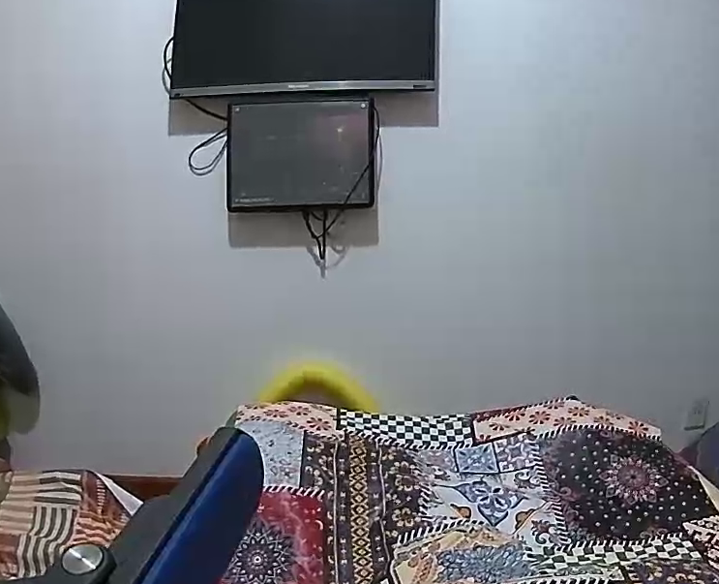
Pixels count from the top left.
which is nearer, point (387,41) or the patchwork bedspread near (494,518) patchwork bedspread near (494,518)
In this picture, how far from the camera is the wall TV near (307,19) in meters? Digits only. 1.48
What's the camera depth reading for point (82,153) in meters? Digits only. 1.60
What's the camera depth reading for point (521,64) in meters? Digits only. 1.57
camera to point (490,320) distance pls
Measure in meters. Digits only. 1.68
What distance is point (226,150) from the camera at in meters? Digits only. 1.54
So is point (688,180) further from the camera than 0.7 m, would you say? yes
